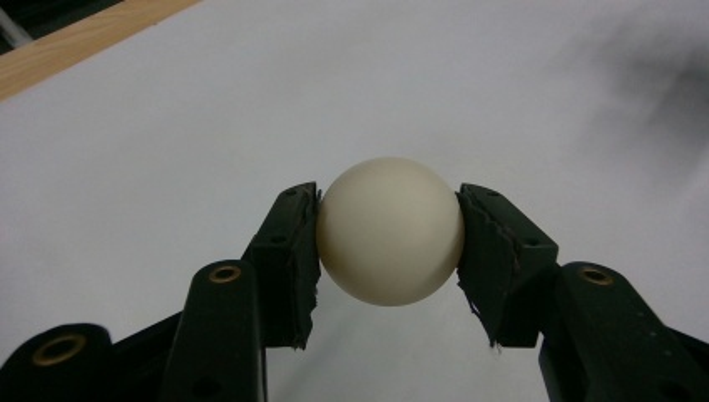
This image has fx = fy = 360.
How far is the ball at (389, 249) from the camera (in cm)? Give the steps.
Physical size ≈ 3.4 cm
Edges: (389, 158), (389, 305)
Size in the image = 305 − 158 = 147 px
Depth = focal length × physical size / size in the image = 360 × 3.4 / 147 = 8.3 cm
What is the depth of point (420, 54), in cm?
30.9
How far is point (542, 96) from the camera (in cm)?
28.3
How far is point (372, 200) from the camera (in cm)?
7.8
